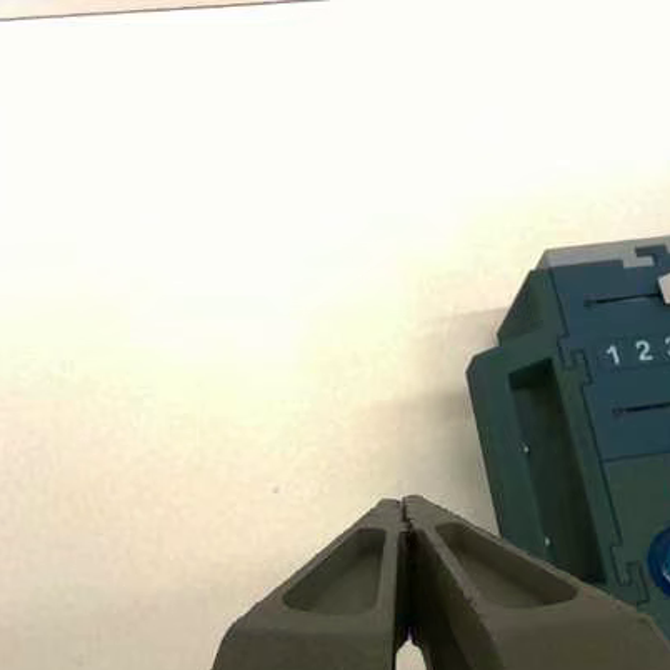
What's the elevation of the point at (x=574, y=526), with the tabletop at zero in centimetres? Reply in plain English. Its height is 7.2 centimeters.
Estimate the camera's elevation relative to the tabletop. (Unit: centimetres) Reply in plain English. It's 39.6 centimeters up.
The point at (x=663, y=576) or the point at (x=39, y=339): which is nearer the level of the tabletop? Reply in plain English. It's the point at (x=39, y=339).
